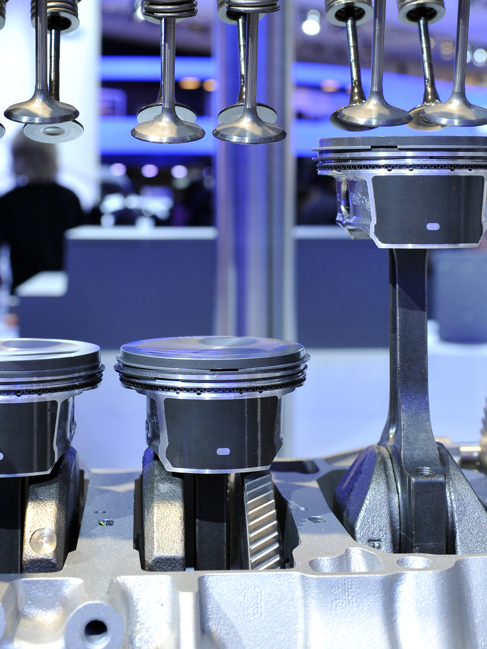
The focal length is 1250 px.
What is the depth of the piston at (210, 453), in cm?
59.7
